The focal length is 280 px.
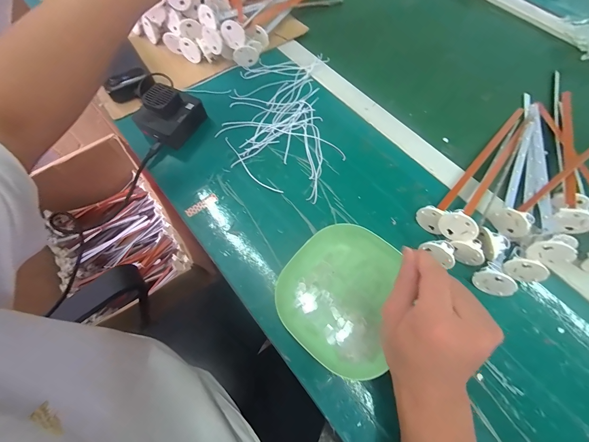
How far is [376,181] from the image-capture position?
1.238 feet

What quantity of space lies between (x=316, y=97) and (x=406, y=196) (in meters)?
0.21

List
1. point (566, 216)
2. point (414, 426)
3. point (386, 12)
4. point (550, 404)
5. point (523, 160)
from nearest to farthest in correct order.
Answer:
point (414, 426), point (550, 404), point (566, 216), point (523, 160), point (386, 12)

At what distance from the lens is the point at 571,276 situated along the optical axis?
325 mm

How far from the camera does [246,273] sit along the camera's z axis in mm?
329

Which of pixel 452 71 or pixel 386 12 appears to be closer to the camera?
pixel 452 71

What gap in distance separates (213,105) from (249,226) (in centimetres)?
21.5

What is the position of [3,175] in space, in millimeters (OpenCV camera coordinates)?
(-246, -38, 233)

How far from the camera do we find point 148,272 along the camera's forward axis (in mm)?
956

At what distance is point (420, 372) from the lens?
0.21 meters

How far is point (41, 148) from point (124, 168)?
2.821 ft

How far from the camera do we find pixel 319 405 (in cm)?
27.5

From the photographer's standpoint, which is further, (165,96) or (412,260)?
(165,96)

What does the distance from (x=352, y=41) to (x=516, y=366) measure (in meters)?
0.57

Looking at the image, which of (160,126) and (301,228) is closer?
(301,228)

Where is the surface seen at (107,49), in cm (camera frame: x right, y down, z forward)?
(-19.5, -18.0, 28.8)

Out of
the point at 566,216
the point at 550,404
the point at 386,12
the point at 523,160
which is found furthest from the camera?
the point at 386,12

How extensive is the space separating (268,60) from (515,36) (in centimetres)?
49.8

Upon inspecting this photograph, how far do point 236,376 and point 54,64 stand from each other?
568mm

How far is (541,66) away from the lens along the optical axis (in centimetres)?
49.7

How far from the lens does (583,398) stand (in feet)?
0.90

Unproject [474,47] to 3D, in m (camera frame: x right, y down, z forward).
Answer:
(0.355, -0.343, 0.544)

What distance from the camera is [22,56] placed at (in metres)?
0.24
